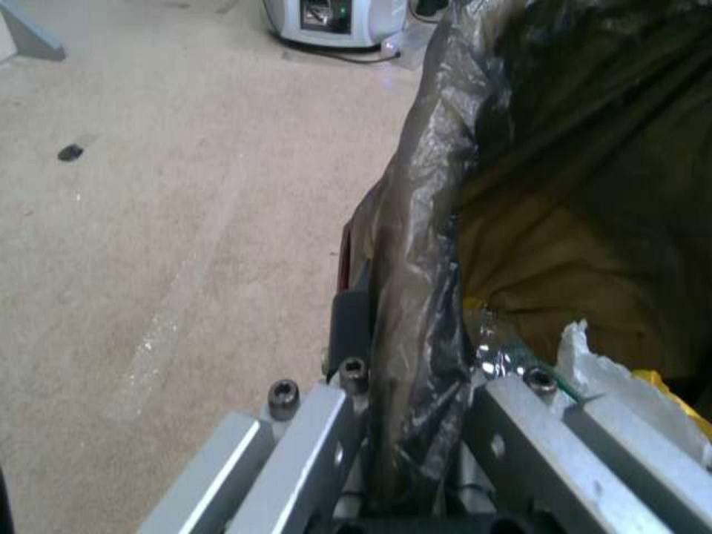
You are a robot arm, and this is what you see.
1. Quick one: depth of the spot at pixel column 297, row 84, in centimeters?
79.3
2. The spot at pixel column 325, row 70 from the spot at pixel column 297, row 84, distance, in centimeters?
8.8
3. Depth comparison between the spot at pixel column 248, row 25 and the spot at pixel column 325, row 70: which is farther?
spot at pixel column 248, row 25
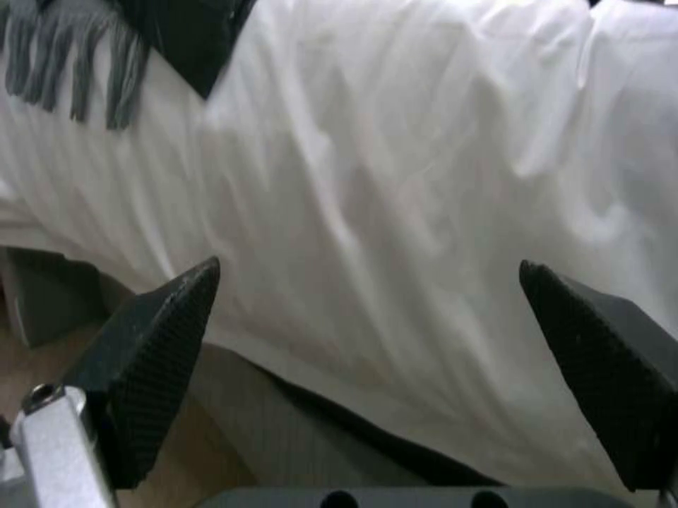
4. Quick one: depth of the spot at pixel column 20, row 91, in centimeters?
40.6
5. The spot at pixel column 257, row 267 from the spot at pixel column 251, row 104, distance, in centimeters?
10.7
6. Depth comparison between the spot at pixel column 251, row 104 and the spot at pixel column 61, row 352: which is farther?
spot at pixel column 61, row 352
